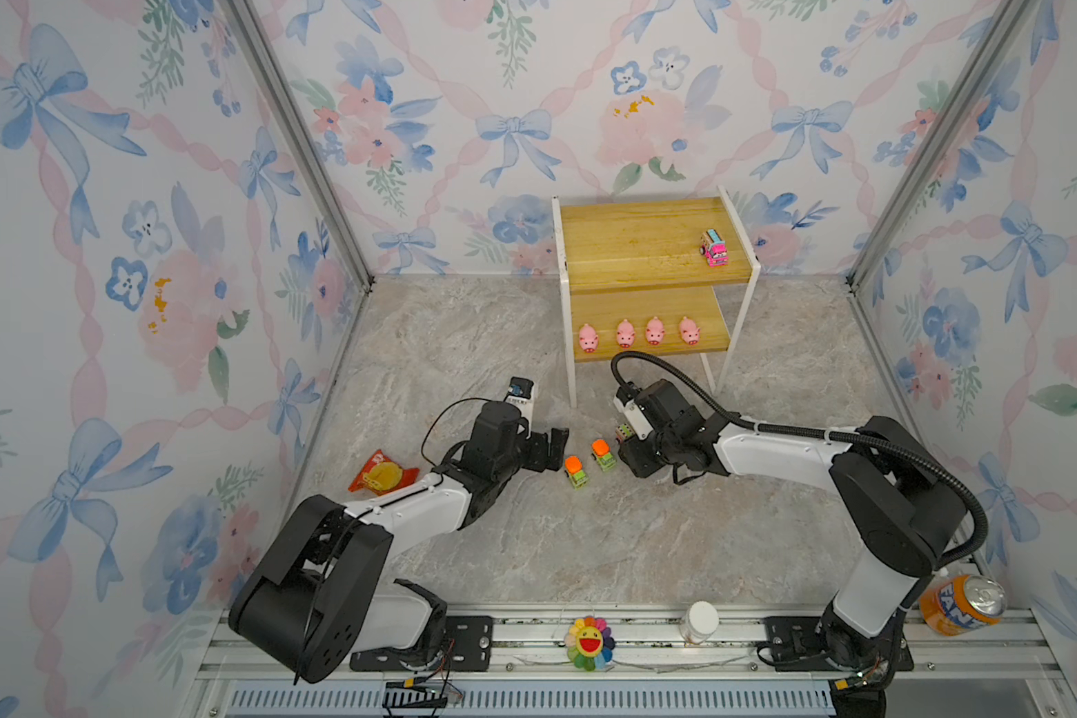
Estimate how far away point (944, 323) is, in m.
0.974
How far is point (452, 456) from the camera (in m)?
0.718
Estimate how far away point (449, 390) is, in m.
1.035
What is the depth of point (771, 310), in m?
1.168
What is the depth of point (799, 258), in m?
1.218
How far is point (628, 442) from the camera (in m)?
0.830
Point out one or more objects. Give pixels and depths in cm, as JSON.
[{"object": "white round knob", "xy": [701, 621], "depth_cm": 70.8}, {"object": "aluminium base rail", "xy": [912, 667], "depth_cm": 73.2}, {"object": "orange soda can", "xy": [964, 603], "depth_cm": 69.4}]
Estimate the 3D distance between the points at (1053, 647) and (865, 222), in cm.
80.1
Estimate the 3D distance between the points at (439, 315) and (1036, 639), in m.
1.182
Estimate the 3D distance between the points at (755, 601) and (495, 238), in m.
0.871
